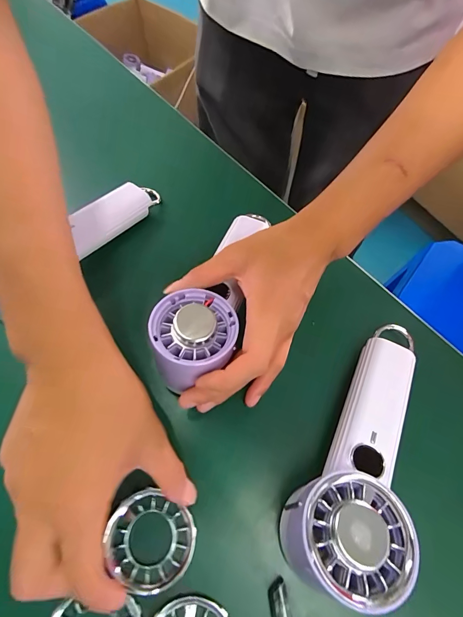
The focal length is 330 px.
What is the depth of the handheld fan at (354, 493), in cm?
24.1
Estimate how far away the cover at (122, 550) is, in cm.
22.6
